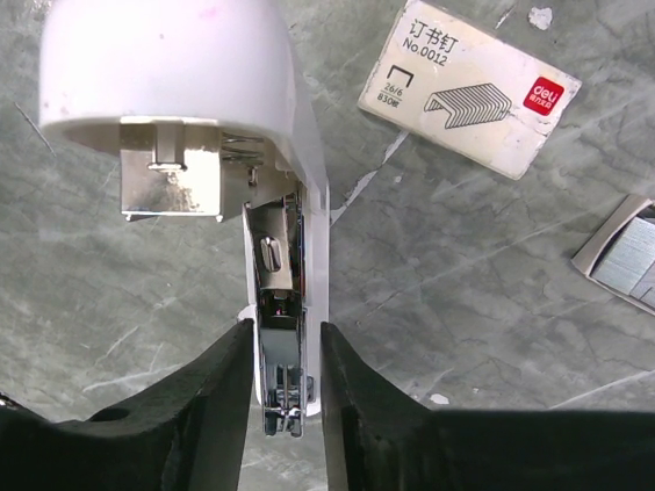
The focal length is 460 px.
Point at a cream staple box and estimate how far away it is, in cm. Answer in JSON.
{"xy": [459, 87], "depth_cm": 12.8}
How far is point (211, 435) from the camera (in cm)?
8.2
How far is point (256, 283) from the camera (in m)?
0.139
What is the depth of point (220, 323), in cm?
18.9
